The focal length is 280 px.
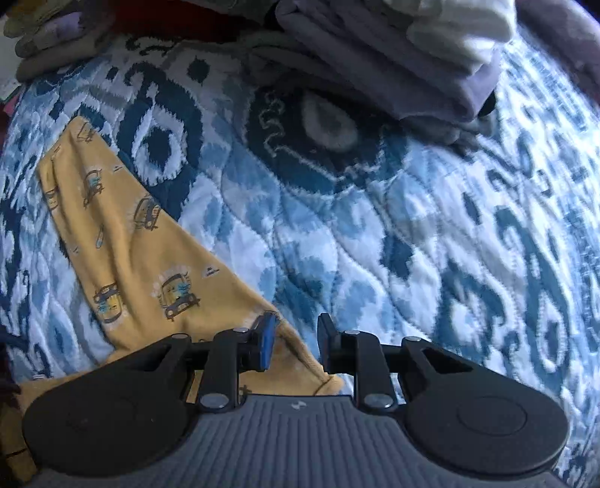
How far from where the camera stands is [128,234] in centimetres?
19.0

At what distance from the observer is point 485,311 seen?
200 mm

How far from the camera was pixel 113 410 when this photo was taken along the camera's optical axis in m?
0.045

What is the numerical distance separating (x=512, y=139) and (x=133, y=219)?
41.5 centimetres

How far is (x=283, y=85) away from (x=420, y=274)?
0.675 ft

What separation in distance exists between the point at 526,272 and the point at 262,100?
0.307m

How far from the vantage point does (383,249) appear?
0.205 meters

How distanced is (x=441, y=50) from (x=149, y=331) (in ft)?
0.949

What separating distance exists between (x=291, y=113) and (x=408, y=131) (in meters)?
0.110

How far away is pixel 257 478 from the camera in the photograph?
0.035m

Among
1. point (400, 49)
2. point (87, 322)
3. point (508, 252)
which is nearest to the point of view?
point (400, 49)

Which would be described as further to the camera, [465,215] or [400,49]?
[465,215]

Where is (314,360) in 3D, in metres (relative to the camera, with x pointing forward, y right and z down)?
(0.177, 0.012, 0.072)

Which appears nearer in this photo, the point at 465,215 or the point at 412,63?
the point at 412,63

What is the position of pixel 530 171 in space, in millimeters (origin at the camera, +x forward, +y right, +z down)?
(237, 282, -99)

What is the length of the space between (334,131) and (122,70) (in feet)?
0.901

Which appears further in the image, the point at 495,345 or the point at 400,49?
the point at 495,345

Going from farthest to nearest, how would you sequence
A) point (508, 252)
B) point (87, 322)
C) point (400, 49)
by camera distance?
point (508, 252) → point (87, 322) → point (400, 49)

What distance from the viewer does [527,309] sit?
0.660 feet

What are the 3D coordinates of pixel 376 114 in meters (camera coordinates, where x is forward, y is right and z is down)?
(0.230, 0.074, -0.130)

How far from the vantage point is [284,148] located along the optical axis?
0.714ft

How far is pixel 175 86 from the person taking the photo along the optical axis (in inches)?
9.00

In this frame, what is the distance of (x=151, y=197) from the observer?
0.199 m
